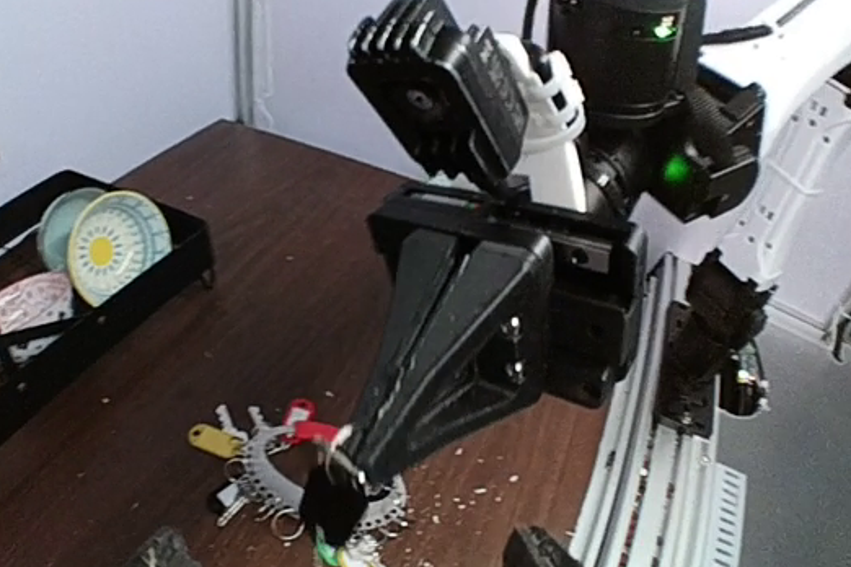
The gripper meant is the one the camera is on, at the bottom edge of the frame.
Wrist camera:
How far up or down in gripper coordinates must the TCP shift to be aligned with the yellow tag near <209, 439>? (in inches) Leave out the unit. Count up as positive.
-8.8

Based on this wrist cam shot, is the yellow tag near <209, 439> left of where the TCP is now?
yes

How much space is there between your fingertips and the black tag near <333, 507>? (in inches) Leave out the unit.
2.3

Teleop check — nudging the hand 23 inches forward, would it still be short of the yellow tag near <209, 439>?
no

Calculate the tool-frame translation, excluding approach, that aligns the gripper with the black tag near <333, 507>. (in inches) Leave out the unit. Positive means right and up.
[-0.2, -1.5]

